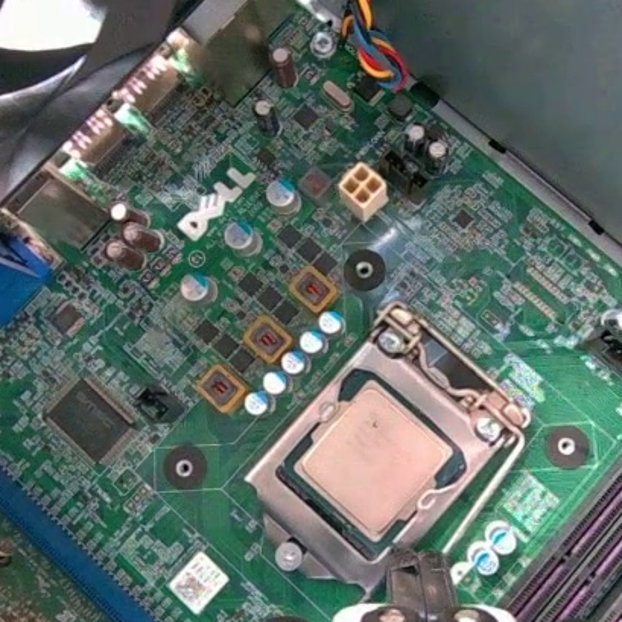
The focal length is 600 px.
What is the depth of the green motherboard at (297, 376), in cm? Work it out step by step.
Actual size ~ 16.2 cm
Edges: (127, 590), (478, 149)
Size in the image = sqrt((478 - 127)**2 + (590 - 149)**2) = 564 px
Distance = focal length * actual size / size in the image = 600 * 16.2 / 564 = 17.2 cm
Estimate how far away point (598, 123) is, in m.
0.145
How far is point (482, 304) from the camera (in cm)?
17.4
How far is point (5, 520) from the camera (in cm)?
15.5
